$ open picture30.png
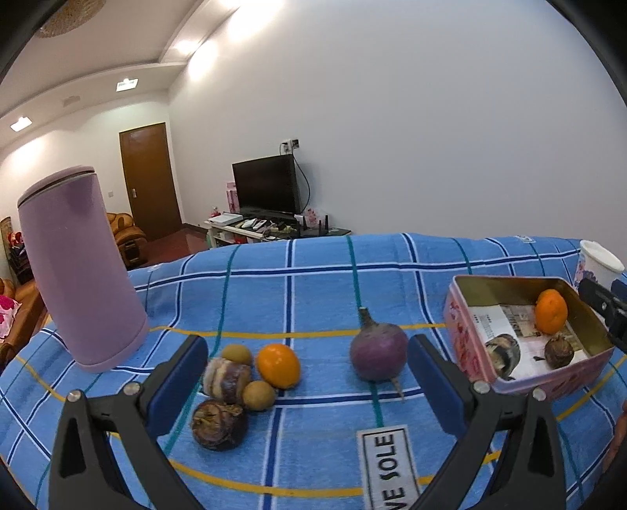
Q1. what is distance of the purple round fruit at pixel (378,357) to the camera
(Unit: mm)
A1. It's 168 mm away.

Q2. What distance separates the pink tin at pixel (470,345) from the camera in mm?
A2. It's roughly 160 mm from the lens.

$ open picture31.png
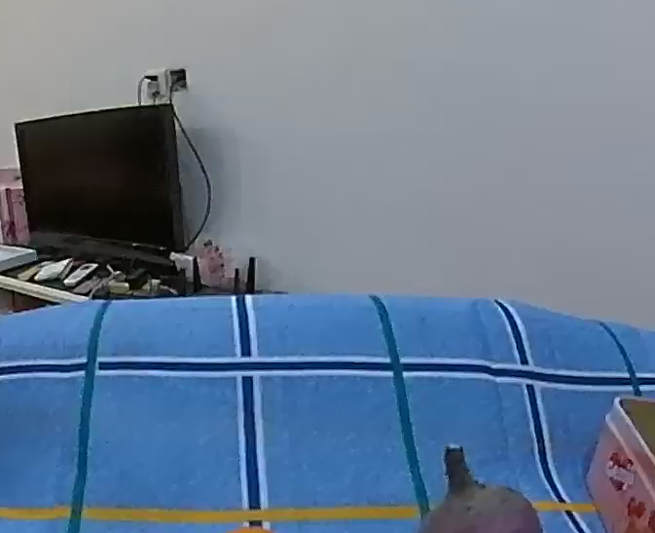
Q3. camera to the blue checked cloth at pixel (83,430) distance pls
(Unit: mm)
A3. It's about 255 mm away.

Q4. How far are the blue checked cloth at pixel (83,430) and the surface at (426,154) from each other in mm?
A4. Somewhere around 1261 mm.

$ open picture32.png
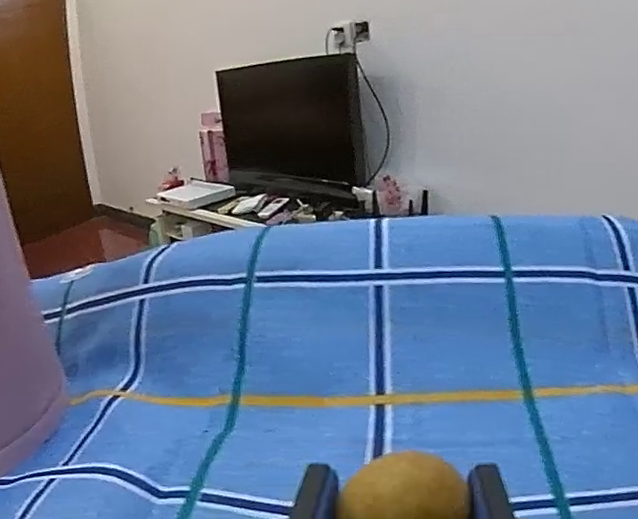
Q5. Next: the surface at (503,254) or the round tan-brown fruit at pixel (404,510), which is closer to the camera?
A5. The round tan-brown fruit at pixel (404,510) is nearer the lens.

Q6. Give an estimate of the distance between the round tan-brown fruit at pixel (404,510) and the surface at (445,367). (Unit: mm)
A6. 195 mm

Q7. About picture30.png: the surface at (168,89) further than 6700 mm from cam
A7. no

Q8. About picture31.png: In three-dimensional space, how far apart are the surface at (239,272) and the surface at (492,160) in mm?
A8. That's roughly 722 mm.

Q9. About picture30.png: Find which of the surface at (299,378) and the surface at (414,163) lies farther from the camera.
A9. That's the surface at (414,163).

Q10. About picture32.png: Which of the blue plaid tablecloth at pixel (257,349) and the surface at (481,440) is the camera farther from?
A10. The blue plaid tablecloth at pixel (257,349), I'd say.

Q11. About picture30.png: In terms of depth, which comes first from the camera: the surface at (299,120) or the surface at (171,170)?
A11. It looks like the surface at (299,120) is nearer.

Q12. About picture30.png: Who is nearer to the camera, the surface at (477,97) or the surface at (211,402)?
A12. The surface at (211,402) is closer.

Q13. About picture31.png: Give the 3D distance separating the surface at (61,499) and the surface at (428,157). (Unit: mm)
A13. Somewhere around 1292 mm.

